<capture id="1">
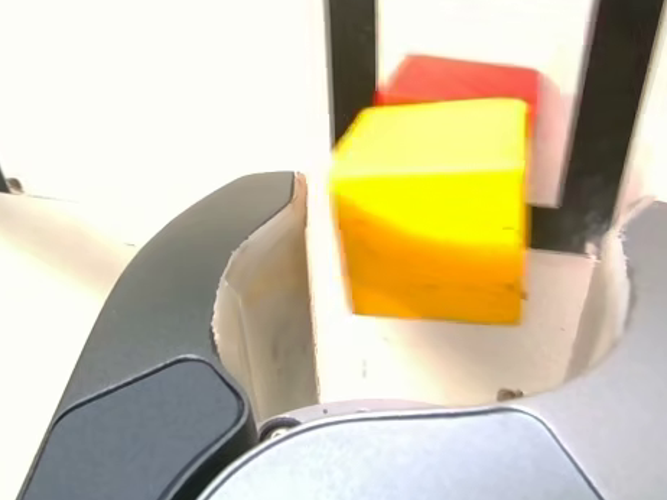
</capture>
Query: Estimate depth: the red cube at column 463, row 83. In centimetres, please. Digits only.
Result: 16.7
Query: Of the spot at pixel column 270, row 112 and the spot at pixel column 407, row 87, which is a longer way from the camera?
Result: spot at pixel column 270, row 112
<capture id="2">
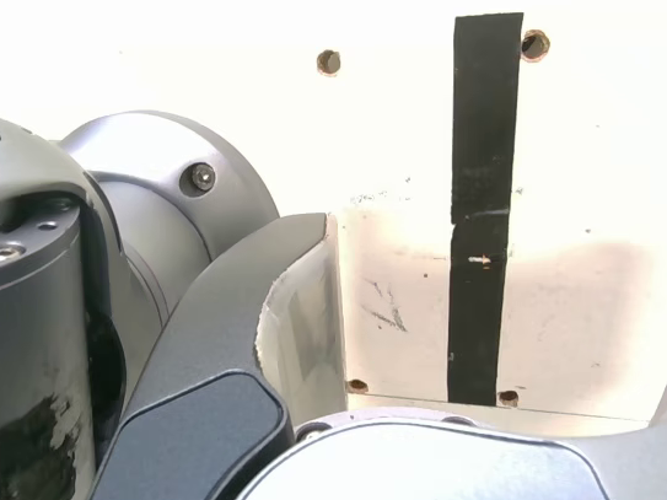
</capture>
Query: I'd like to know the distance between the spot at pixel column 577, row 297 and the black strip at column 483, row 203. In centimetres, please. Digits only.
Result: 5.1
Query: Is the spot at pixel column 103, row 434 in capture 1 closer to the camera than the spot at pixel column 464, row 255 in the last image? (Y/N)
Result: Y
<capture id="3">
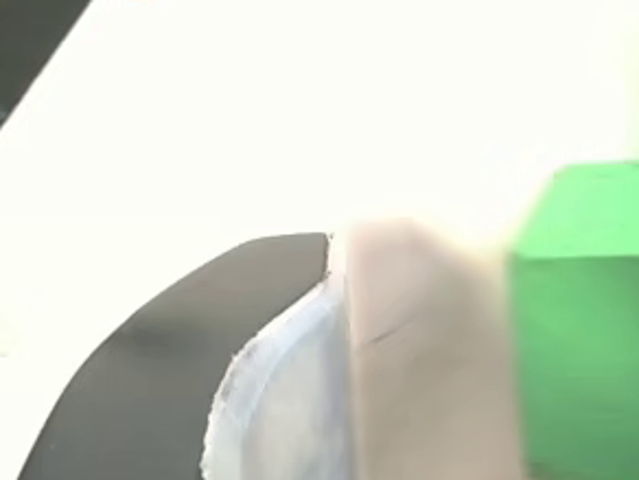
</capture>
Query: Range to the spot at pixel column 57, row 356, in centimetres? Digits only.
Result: 22.9
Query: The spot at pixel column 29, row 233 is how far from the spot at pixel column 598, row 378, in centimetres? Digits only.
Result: 14.7
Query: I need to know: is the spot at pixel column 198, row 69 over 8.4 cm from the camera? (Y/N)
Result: Y
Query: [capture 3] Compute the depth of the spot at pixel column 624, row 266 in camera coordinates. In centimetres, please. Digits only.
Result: 11.5
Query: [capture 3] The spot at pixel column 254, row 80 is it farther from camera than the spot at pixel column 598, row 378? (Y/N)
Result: Y
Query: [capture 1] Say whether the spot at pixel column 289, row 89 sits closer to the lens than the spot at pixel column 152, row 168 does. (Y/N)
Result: Y
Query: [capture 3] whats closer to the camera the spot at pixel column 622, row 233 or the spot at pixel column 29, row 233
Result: spot at pixel column 622, row 233
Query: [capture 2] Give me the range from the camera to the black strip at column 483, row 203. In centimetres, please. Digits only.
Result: 16.8
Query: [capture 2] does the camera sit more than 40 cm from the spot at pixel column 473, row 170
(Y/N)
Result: N
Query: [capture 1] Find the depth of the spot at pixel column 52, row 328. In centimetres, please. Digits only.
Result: 32.3
